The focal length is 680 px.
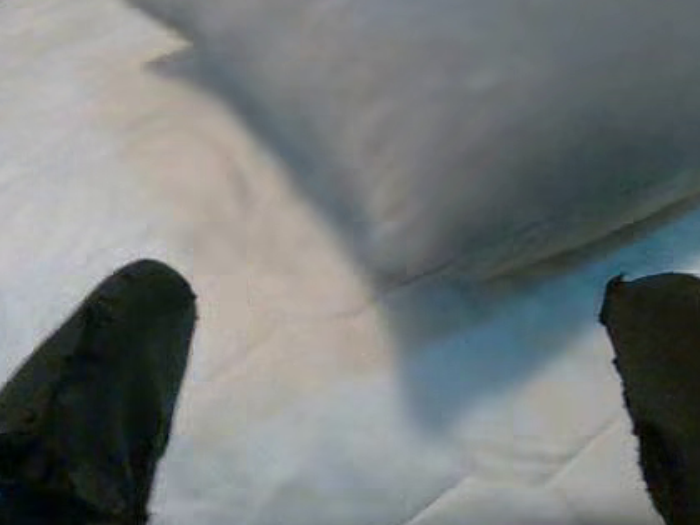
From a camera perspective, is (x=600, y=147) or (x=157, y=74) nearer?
(x=600, y=147)

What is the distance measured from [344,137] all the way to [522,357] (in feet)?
0.426

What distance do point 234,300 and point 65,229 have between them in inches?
5.04

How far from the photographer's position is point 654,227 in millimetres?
341

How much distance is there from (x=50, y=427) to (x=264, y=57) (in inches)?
11.92

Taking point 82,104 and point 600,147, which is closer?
point 600,147

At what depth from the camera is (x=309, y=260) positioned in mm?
363

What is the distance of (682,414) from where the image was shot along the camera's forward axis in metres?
0.082

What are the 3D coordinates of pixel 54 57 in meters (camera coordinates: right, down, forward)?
(-0.252, -0.174, 0.566)

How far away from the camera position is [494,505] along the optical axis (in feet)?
0.945

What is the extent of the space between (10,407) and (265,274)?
0.295 meters

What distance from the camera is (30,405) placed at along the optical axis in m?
0.066

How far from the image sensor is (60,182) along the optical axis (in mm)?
437

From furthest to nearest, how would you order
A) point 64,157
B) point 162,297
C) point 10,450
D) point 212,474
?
point 64,157
point 212,474
point 162,297
point 10,450

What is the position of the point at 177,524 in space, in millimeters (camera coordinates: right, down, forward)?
(-78, 119, 308)

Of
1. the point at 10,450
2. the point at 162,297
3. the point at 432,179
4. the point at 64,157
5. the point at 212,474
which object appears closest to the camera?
the point at 10,450

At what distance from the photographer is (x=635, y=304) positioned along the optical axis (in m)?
0.096

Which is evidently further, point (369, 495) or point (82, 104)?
point (82, 104)

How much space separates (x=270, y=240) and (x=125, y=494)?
30.7 centimetres

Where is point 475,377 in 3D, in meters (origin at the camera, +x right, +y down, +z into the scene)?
(0.058, 0.053, 0.308)

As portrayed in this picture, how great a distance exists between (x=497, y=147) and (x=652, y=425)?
0.169 meters

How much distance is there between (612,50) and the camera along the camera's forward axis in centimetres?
26.1

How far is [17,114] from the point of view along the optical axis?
0.506 metres
